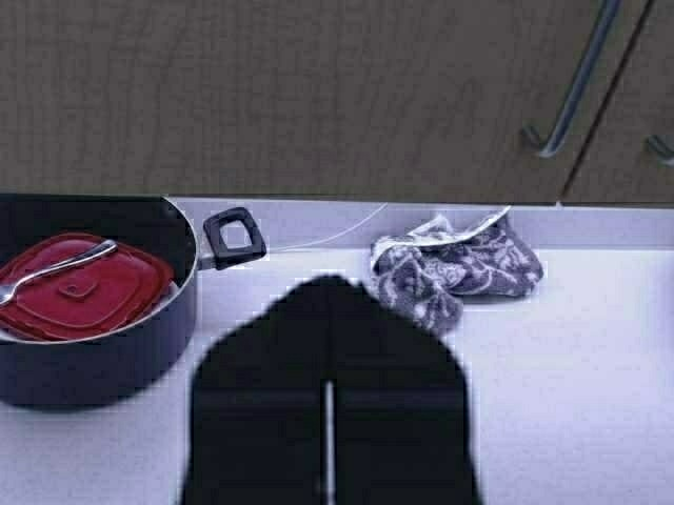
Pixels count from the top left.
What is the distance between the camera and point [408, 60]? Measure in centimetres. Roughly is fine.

Maybe 30 centimetres.

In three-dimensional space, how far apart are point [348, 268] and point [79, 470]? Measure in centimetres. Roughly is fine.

My estimate is 36 centimetres.

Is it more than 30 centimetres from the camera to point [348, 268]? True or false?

true

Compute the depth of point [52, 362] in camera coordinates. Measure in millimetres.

Depth: 552 millimetres.

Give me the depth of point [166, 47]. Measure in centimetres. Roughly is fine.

Estimated at 28 centimetres.

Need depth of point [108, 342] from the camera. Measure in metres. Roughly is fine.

Close to 0.57 metres.

